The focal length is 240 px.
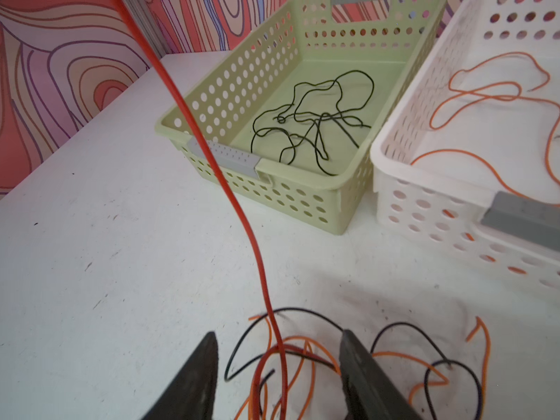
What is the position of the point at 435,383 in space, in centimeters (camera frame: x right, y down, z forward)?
(9.5, 9.9, 14.6)

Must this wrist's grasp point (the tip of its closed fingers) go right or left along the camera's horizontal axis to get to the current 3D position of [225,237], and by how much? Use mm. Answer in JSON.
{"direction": "left", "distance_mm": 55}

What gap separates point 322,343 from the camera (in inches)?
6.79

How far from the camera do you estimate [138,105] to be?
19.01 inches

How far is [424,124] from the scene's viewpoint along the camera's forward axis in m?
0.235

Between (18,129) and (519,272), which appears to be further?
(18,129)

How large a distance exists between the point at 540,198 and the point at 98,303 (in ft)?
1.332

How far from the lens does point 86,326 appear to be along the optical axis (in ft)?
0.753

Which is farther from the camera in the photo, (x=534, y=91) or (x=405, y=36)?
(x=405, y=36)

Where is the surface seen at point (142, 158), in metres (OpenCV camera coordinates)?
(-0.220, -0.077, 0.370)

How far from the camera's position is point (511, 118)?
0.233 meters

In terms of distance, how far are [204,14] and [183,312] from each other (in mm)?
603

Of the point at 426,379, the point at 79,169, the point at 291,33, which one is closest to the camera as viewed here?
the point at 426,379

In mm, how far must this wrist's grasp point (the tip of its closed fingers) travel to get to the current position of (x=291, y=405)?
96

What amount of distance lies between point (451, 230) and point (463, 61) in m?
0.251

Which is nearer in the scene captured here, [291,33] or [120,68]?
[291,33]

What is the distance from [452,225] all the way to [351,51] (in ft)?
1.001

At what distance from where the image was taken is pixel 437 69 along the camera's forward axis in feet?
0.668

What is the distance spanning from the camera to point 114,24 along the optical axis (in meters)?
0.552

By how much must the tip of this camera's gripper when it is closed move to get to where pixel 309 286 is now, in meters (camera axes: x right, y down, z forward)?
(0.027, 0.010, 0.102)

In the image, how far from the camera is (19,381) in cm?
21.5

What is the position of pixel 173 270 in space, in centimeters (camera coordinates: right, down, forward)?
(-11.1, 5.8, 24.0)

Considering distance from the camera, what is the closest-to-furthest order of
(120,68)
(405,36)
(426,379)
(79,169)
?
(426,379) < (405,36) < (79,169) < (120,68)

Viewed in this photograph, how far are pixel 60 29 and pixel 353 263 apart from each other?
0.710 meters

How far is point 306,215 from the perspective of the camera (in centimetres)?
21.3

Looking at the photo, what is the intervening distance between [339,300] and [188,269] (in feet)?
0.484

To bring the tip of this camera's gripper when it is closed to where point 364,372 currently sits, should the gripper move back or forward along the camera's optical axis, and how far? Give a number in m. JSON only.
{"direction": "back", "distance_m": 0.024}
